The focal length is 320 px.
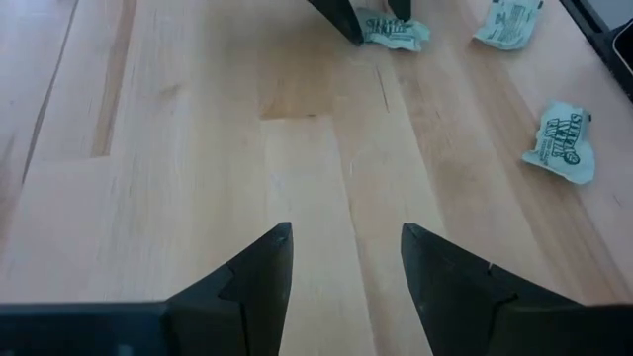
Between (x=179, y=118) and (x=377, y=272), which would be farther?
(x=179, y=118)

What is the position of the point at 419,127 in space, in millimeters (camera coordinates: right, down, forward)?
(59, -32, 189)

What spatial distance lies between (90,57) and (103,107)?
0.154ft

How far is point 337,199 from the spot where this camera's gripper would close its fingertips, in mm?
60

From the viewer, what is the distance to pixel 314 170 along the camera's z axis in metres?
0.176

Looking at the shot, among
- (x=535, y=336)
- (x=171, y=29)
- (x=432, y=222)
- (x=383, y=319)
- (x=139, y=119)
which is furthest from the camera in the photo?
(x=171, y=29)

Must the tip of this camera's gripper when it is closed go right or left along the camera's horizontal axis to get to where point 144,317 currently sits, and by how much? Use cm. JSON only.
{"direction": "left", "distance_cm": 2.9}

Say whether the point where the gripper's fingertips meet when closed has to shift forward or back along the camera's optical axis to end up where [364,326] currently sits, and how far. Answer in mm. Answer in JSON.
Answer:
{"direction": "forward", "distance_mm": 32}

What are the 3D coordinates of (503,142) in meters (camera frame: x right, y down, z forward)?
(0.107, -0.022, 0.184)

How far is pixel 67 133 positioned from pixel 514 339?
0.761 ft

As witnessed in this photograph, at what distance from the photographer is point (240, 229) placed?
0.161m

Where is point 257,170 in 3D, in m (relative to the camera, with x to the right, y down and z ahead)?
(-0.034, -0.006, 0.176)

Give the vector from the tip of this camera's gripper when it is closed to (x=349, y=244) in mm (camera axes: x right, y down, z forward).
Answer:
(5, 12, 49)

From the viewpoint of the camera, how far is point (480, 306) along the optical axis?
0.207ft

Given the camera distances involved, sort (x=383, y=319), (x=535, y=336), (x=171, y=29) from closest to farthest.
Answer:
(x=535, y=336) → (x=383, y=319) → (x=171, y=29)

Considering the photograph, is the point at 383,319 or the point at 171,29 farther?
the point at 171,29

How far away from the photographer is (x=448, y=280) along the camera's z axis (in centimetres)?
7.5

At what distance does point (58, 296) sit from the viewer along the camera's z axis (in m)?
0.147

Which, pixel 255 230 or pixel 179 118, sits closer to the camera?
pixel 255 230

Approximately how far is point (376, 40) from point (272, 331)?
0.199 m

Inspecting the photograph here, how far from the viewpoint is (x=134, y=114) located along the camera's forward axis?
7.60 inches

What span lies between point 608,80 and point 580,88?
0.022m

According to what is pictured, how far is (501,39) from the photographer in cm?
21.4

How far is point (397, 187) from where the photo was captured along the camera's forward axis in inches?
6.76

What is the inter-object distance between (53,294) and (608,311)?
0.644ft

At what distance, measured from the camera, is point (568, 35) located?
0.223 meters

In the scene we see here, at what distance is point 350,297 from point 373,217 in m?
0.041
